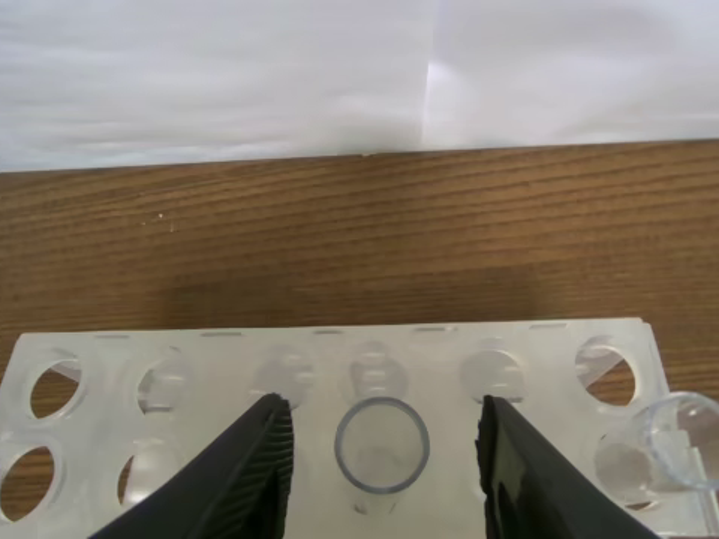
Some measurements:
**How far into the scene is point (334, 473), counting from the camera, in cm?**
12.5 cm

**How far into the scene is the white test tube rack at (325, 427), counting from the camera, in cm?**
12.8 cm

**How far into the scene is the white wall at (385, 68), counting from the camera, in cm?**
23.5 cm

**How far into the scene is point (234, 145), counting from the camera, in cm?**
28.2 cm

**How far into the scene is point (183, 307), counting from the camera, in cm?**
24.9 cm

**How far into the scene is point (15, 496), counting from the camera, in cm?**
21.1 cm

